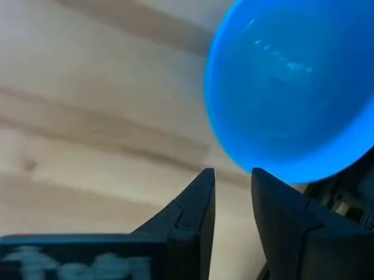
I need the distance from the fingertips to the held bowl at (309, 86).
103 mm
